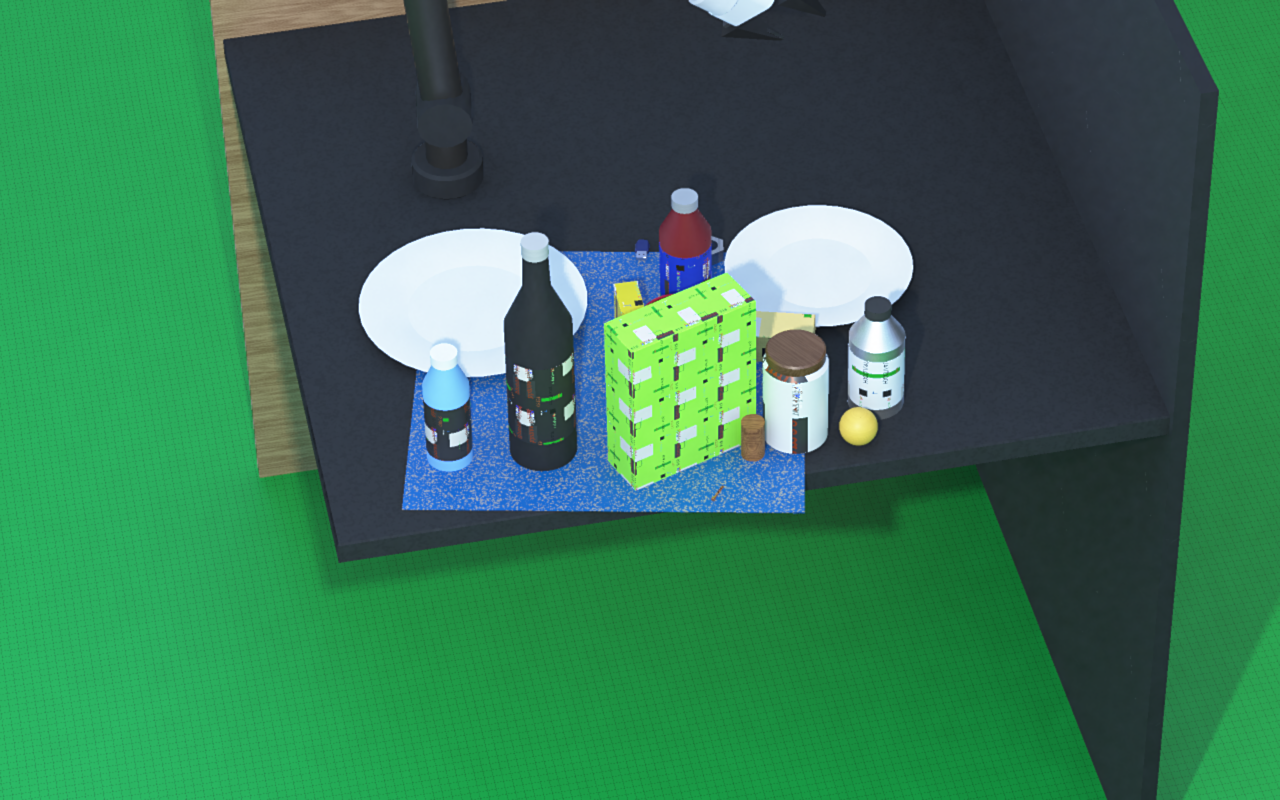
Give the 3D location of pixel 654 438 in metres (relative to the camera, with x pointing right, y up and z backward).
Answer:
(0.016, -0.042, -4.814)

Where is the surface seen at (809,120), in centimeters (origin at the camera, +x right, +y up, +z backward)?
(20.7, 34.1, -534.0)

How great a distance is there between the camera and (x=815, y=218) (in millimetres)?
5178

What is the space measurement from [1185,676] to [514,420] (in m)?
1.22

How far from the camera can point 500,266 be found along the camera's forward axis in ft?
16.84

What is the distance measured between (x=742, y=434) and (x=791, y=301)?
0.892 ft

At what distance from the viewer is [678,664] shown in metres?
5.70

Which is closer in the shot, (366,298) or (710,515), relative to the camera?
(366,298)

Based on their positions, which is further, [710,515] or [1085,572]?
[710,515]

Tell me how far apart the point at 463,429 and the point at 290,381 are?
1.07 meters

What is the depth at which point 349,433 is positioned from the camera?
16.172 feet

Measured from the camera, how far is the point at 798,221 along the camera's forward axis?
5.18 metres

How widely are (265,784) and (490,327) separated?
81.5 cm

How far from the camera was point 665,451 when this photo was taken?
483.7 centimetres

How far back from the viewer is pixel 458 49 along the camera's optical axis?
5460 millimetres

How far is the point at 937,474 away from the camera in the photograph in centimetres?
596.0

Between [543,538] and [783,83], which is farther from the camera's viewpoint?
[543,538]
